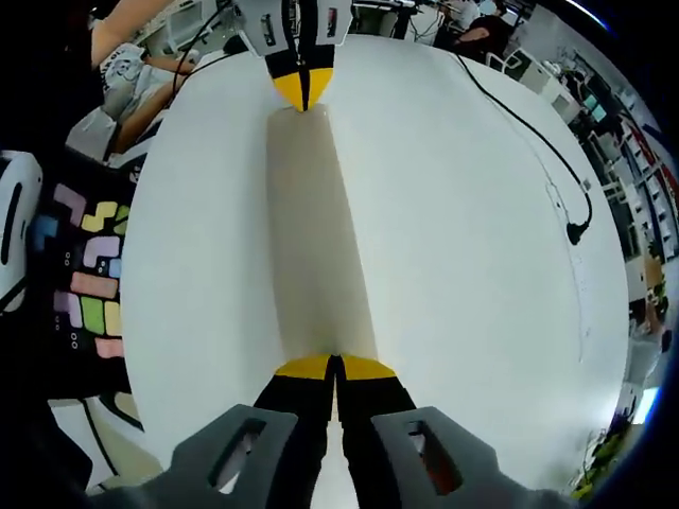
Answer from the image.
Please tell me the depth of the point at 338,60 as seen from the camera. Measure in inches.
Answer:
About 10.3 inches.
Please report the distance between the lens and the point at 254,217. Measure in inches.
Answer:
About 6.7 inches.
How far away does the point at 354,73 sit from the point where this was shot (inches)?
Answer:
About 9.8 inches.
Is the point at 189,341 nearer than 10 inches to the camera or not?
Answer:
Yep.
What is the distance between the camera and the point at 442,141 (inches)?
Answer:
About 8.5 inches.
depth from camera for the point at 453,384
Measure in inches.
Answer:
About 5.7 inches.
